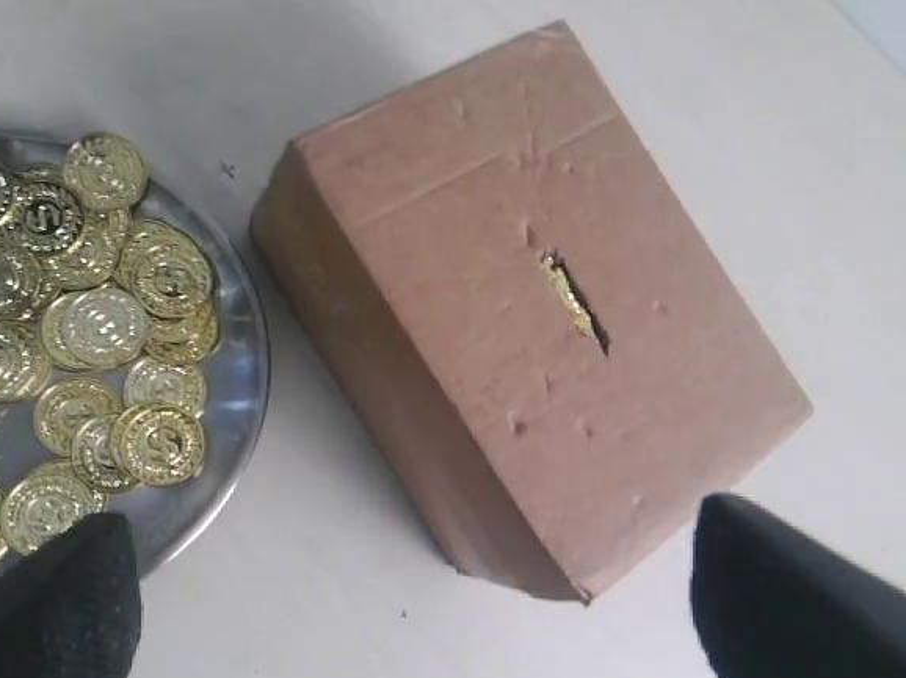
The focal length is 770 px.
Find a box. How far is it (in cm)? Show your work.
Pixel: (541, 343)
Endpoints: (384, 98), (665, 537)
Span in the image = sqrt((665 - 384)^2 + (537 - 98)^2) = 521 px
Real span: about 19.0 cm
Distance from the camera = focal length * real span / span in the image = 770 * 19.0 / 521 = 28.1 cm
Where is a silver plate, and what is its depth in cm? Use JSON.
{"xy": [170, 517], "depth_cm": 32.3}
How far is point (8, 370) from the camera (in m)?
0.322
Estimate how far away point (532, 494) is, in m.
0.267
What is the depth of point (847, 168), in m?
0.503
